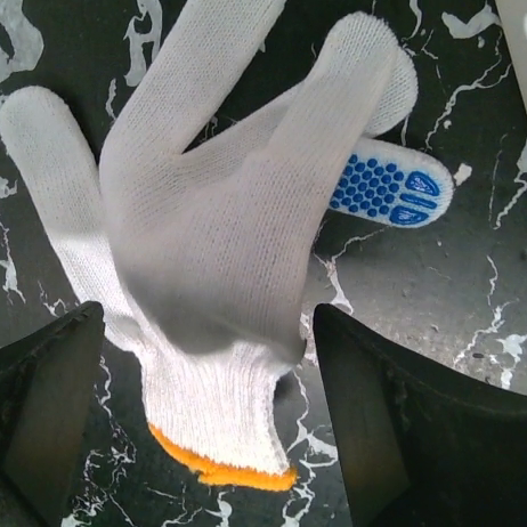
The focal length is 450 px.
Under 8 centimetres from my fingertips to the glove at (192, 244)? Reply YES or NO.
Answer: YES.
